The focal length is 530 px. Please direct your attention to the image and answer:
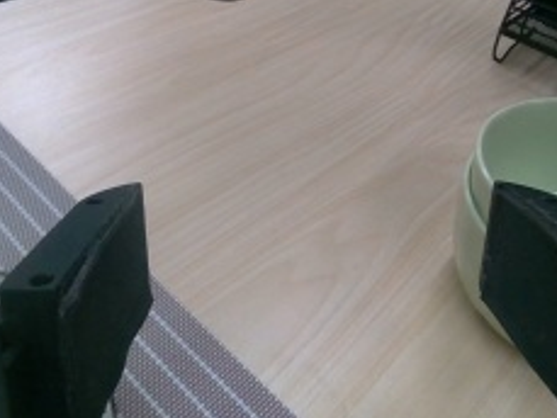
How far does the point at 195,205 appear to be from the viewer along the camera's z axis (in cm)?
29.2

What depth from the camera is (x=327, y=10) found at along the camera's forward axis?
1.556 feet

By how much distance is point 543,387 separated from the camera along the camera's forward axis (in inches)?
9.49

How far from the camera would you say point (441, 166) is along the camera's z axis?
13.39 inches

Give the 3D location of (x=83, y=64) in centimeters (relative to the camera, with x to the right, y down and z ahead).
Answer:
(-14.1, -10.5, 37.4)

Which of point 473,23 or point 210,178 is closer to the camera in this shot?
point 210,178

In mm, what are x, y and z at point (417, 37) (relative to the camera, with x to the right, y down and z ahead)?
(122, -151, 459)

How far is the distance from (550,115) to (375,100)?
0.477 feet

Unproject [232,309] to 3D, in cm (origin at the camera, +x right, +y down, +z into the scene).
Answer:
(-2.2, 4.7, 24.9)

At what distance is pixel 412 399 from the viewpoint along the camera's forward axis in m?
0.23

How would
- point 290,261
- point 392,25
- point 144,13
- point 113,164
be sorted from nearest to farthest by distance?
point 290,261 → point 113,164 → point 144,13 → point 392,25

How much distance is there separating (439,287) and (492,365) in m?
0.04

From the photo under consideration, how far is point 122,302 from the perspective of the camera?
85 mm

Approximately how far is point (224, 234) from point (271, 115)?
0.11 m

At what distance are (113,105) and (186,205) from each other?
103mm

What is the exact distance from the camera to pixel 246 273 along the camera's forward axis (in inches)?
10.40

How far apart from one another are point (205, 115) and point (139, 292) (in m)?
0.27

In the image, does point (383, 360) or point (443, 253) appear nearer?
point (383, 360)

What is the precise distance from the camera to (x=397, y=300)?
26.5cm

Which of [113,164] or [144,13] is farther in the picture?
[144,13]

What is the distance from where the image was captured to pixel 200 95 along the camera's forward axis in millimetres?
362

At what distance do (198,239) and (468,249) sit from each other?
0.433 ft

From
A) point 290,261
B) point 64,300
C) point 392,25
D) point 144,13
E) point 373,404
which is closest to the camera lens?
point 64,300
